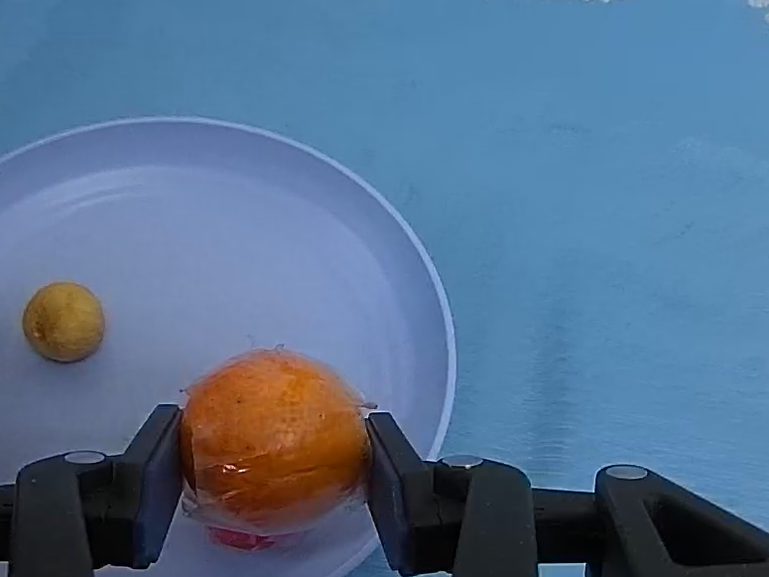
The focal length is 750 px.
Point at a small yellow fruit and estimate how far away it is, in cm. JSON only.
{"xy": [64, 320], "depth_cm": 23.5}
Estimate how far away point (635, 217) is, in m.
0.293
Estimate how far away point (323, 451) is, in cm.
12.4
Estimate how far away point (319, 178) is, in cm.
27.8
